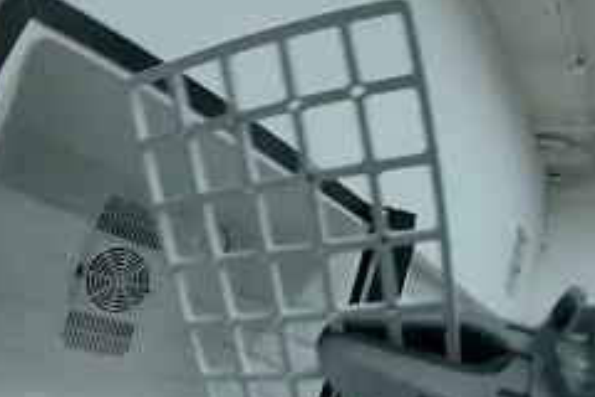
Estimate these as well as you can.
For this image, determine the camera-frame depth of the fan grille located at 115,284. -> 44.5 centimeters.
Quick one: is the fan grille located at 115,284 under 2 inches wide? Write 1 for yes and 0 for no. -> 0
